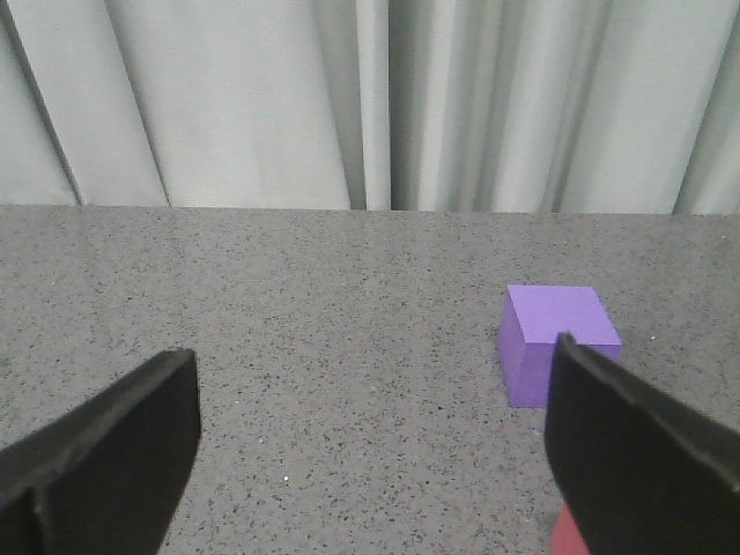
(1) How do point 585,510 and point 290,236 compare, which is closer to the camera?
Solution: Point 585,510
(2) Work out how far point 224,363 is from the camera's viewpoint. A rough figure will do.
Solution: 42 cm
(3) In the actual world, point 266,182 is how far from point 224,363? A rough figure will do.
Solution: 24 cm
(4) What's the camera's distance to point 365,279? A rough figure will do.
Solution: 51 cm
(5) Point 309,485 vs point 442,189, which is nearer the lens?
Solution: Point 309,485
